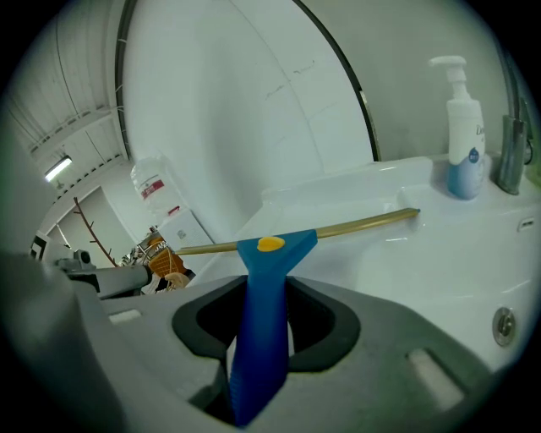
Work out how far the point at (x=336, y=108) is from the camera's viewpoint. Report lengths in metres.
0.155
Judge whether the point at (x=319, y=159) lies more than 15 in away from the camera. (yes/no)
no
